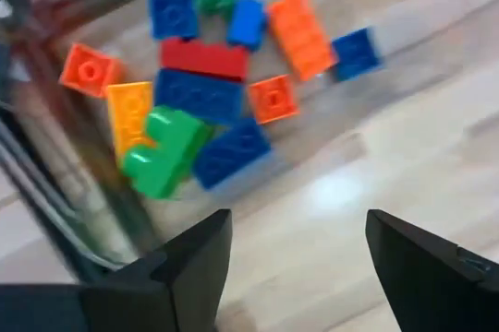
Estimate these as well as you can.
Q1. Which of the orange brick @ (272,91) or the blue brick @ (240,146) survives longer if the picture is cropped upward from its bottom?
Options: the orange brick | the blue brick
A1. the orange brick

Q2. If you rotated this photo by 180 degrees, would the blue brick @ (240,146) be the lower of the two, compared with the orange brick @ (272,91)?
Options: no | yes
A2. no

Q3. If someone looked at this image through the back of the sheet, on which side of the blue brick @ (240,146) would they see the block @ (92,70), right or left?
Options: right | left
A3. right

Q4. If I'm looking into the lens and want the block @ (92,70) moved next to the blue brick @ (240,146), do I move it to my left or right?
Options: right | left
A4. left

